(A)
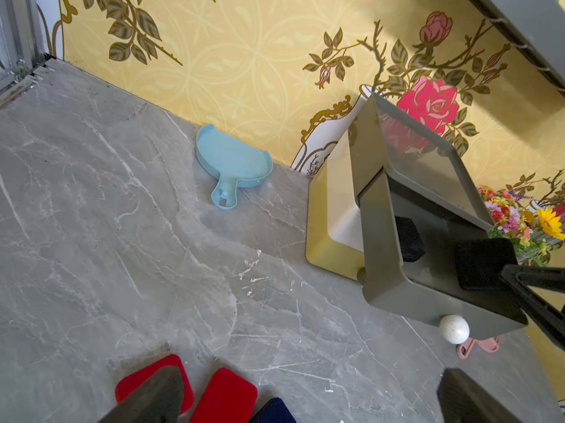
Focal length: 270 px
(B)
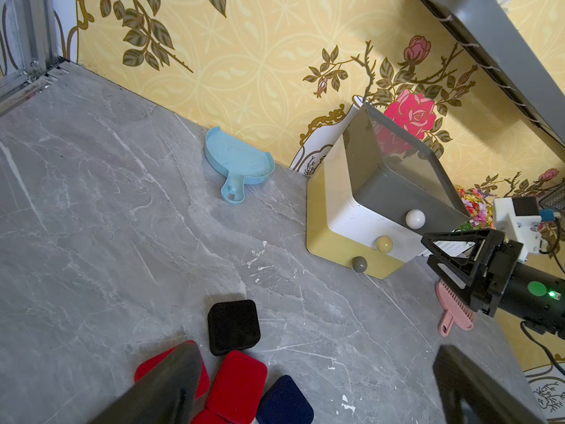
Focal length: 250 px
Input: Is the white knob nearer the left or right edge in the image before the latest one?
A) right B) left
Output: A)
